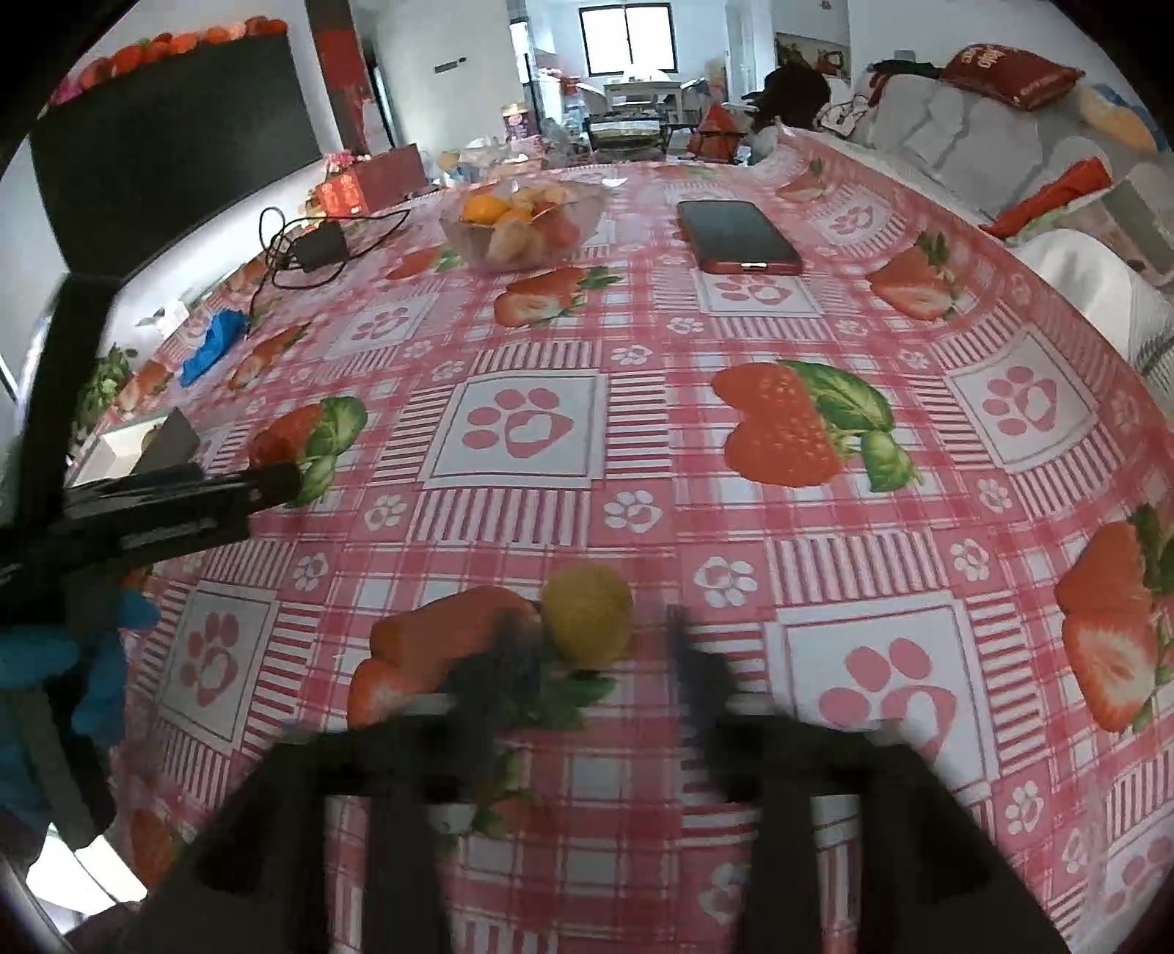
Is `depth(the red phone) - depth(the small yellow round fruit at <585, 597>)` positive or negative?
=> positive
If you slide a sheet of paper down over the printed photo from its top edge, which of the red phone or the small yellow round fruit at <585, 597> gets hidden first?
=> the red phone
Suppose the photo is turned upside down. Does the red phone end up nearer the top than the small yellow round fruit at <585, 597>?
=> no
